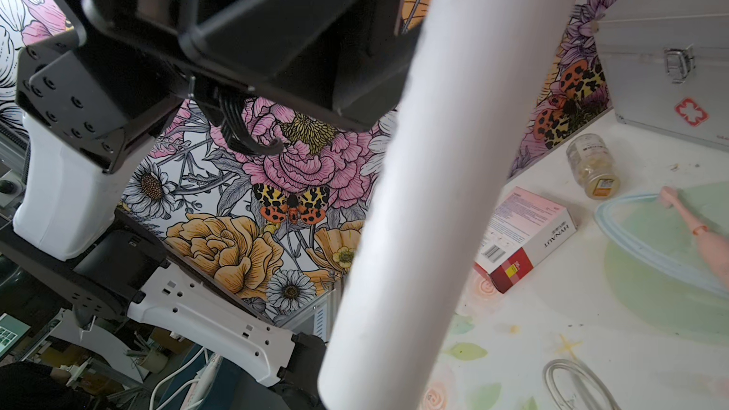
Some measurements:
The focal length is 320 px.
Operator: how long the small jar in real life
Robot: 96 mm
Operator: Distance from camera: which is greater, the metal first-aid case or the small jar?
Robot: The small jar
